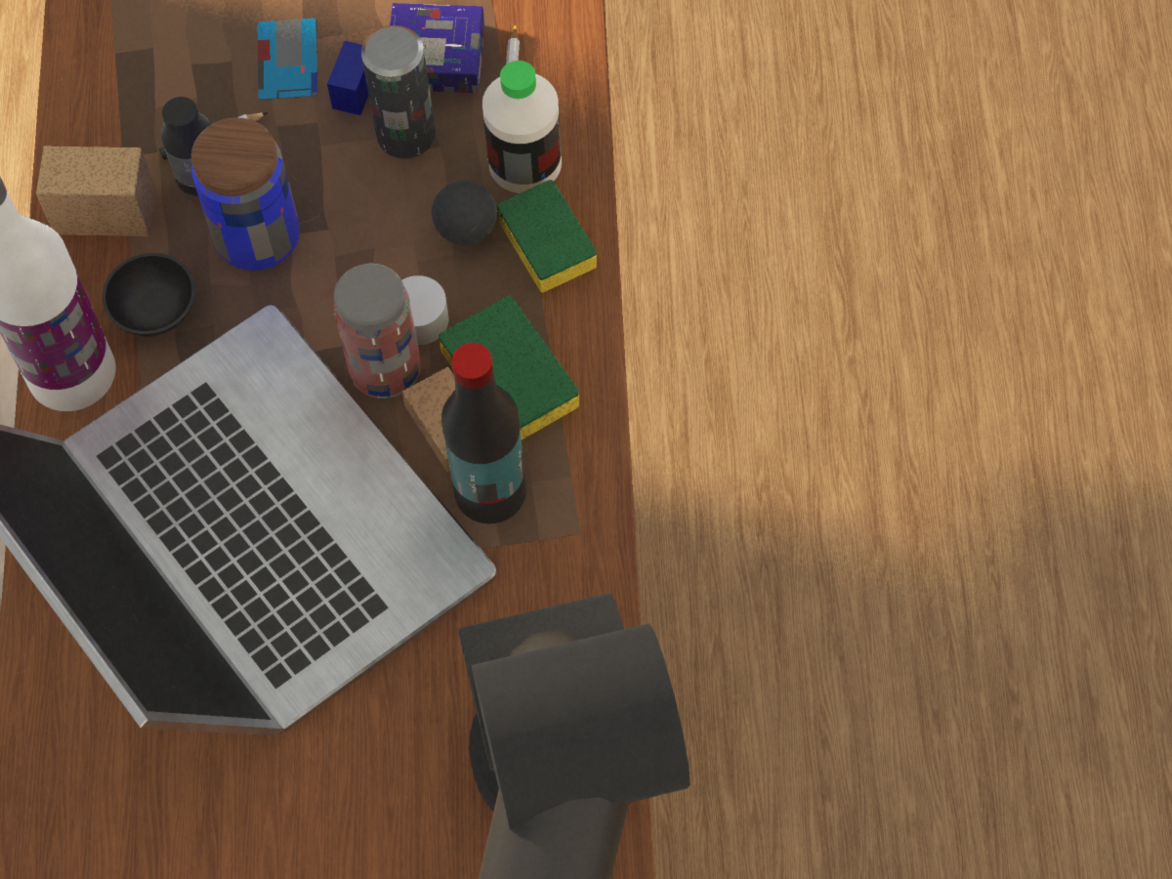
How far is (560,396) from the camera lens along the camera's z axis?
192.2 centimetres

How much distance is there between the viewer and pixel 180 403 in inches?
76.53

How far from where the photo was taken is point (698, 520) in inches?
110.65

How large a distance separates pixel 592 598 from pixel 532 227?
1.476ft

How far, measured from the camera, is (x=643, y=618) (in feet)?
9.04

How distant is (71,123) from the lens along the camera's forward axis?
6.847 ft

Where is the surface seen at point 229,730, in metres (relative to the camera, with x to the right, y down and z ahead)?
(-0.270, 0.220, 1.746)

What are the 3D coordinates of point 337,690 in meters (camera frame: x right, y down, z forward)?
(-0.198, 0.200, 1.833)

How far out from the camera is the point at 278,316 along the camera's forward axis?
1980 millimetres

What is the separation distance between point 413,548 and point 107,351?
1.039ft

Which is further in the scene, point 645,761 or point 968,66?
point 968,66

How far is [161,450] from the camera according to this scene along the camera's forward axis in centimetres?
192.5

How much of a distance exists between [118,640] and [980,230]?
1.59 metres

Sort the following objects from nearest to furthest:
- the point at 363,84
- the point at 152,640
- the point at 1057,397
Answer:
the point at 152,640, the point at 363,84, the point at 1057,397

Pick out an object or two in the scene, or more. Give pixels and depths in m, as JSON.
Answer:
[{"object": "ball", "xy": [464, 212], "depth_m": 1.974}, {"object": "block", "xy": [349, 80], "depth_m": 2.053}]

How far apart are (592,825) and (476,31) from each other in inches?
36.29

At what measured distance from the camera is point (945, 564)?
2.78 metres
